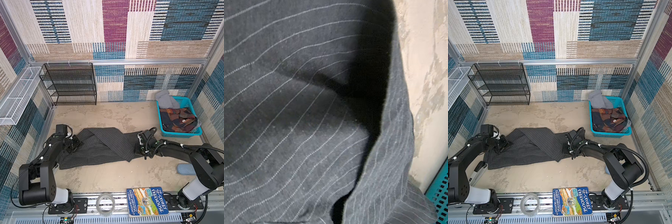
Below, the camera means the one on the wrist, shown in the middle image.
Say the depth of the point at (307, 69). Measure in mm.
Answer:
roughly 140 millimeters
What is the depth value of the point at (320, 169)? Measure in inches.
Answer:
roughly 5.8 inches
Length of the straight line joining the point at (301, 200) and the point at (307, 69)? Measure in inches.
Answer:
roughly 3.2 inches
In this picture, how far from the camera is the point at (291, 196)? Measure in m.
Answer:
roughly 0.137 meters
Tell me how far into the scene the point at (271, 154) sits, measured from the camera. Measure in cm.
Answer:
roughly 11.7 centimeters
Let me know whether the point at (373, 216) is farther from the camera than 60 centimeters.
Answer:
nope
